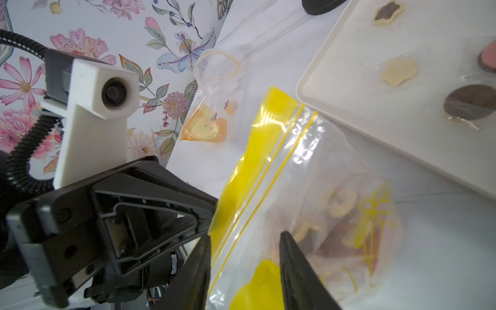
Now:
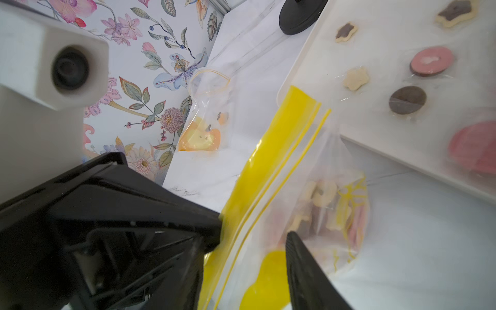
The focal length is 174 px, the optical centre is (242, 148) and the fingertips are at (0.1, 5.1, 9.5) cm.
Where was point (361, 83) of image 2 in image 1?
[406, 77]
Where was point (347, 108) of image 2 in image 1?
[384, 106]
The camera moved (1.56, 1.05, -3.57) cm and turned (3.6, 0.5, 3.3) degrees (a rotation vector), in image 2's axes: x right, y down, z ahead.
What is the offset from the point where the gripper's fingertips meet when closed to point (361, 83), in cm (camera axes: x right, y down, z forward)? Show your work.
In image 1: (406, 77)
Lens distortion: small
Corrected for the turn = (406, 77) rotated by (-3.6, -0.5, -3.3) degrees = (395, 81)
Disparity in x = 395 - 361 = 34 px
Pixels from centre = 395 - 242 = 153 px
Depth = (focal length * move right - pixels from centre * move ahead) / disparity = (174 * 1.56 - 153 * (-3.57)) / 34 = (271.44 - (-546.21)) / 34 = 817.65 / 34 = 24.0 cm
Right of the camera: about 16.5 cm
Down from the camera: about -8.4 cm
Offset = (right, down, depth) - fingertips = (16.5, -8.4, 24.0) - (0.1, 5.1, 9.5) = (16.4, -13.5, 14.5) cm
If I closed now, would that point be between the fingertips? no
